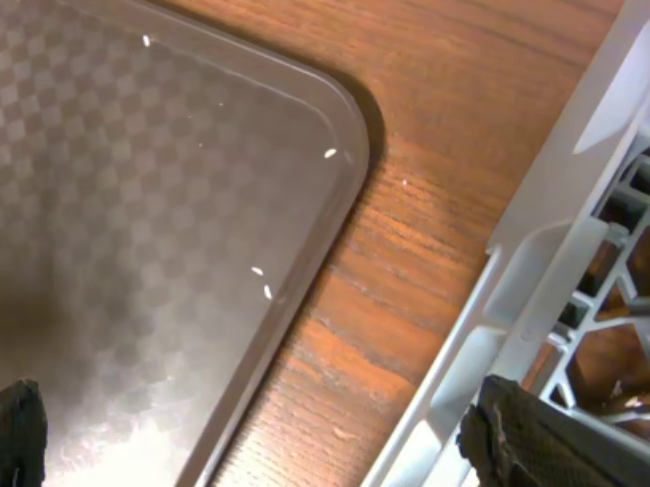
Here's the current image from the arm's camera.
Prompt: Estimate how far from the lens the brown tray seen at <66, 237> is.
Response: I'd estimate 27.7 centimeters.

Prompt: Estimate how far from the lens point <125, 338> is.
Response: I'd estimate 26.6 centimeters.

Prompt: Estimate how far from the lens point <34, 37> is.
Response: I'd estimate 29.6 centimeters.

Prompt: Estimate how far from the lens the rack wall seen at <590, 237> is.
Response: I'd estimate 16.1 centimeters.

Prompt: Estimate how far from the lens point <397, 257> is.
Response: I'd estimate 26.3 centimeters.

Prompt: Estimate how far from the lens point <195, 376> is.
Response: I'd estimate 26.1 centimeters.

